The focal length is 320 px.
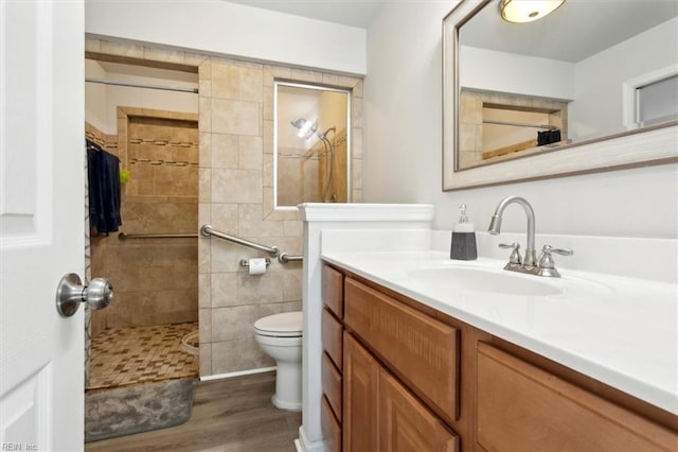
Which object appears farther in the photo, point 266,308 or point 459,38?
point 266,308

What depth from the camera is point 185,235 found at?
3.17m

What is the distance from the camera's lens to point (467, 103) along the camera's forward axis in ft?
4.33

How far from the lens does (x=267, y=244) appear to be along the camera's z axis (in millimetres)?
2213

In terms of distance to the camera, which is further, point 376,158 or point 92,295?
point 376,158

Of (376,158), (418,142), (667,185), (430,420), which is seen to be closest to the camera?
(430,420)

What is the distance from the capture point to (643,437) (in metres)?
0.29

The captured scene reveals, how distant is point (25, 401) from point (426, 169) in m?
1.55

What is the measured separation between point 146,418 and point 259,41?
2.30 metres

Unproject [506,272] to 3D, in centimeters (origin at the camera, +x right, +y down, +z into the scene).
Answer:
(48, 13, 91)

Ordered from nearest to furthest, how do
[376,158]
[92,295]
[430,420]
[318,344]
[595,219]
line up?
[92,295] → [430,420] → [595,219] → [318,344] → [376,158]

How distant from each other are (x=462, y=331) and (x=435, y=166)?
44.4 inches

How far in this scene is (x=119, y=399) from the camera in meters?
1.77

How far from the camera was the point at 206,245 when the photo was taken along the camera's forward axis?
2.08m

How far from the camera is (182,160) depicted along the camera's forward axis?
130 inches

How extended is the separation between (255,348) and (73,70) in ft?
6.54

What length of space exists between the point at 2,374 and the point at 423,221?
1.39m

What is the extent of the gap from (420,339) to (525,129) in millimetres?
851

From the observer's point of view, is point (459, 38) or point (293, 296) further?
point (293, 296)

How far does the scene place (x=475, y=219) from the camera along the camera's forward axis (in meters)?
1.27

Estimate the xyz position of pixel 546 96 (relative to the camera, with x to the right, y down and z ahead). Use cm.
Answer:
(66, -41, 102)

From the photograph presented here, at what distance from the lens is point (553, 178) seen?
965 millimetres

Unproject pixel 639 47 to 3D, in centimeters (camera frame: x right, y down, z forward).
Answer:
(75, -44, 79)
